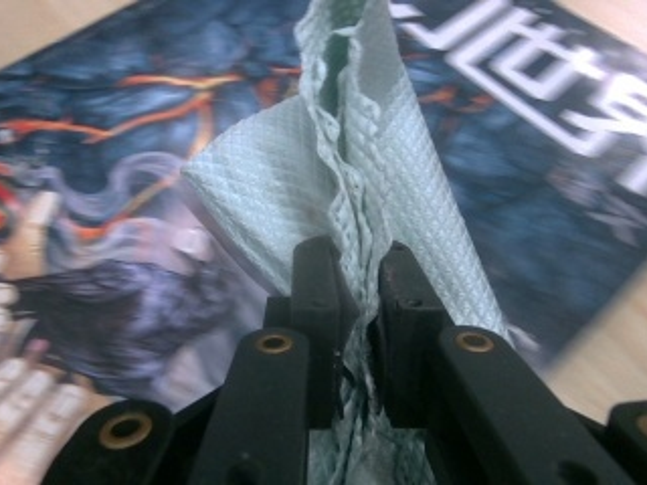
Compute the norm of the vector from the folded pale green paper towel at <354, 152> to the magazine at <81, 152>.
(A) 9.1 cm (B) 5.0 cm
-> (A)
Compute the norm of the vector from the spot at pixel <191, 259> to the spot at pixel <449, 391>.
(A) 28.0 cm (B) 8.1 cm (C) 15.1 cm (D) 52.2 cm
-> (B)
Compute the norm of the vector from the spot at pixel <611, 130> to the spot at pixel <437, 77>.
(A) 8.8 cm (B) 2.6 cm (C) 3.9 cm (D) 5.8 cm
-> (D)
Compute the norm of the vector from the spot at pixel <96, 247> to the spot at pixel <371, 342>.
(A) 15.5 cm (B) 8.3 cm
-> (B)
